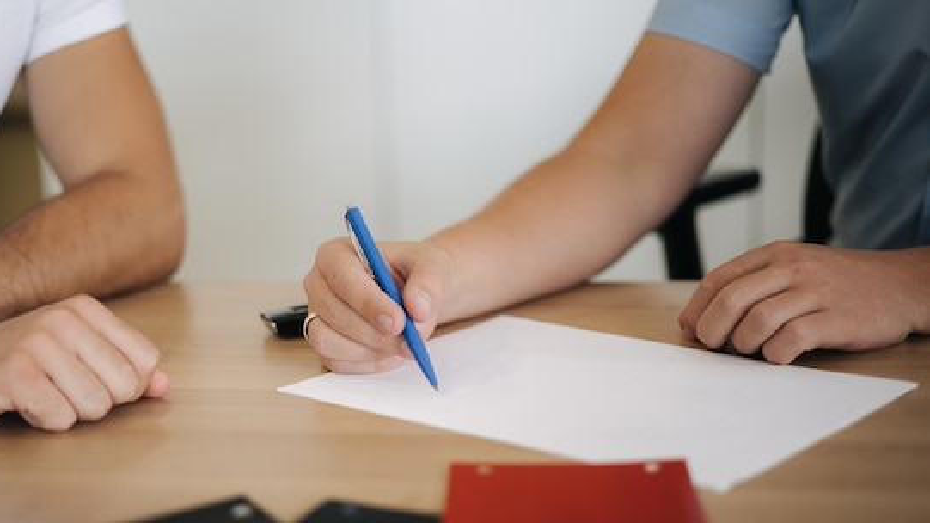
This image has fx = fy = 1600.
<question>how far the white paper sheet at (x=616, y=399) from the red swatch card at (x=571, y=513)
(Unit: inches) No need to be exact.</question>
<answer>6</answer>
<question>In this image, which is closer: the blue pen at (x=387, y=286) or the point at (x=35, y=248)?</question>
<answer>blue pen at (x=387, y=286)</answer>
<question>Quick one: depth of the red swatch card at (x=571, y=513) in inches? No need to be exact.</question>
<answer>30</answer>
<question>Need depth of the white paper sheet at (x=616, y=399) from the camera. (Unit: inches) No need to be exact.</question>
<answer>36</answer>
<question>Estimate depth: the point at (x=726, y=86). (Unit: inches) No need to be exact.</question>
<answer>49</answer>
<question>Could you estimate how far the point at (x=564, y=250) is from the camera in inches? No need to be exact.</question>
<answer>46</answer>
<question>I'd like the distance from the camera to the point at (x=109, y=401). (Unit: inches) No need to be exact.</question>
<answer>36</answer>
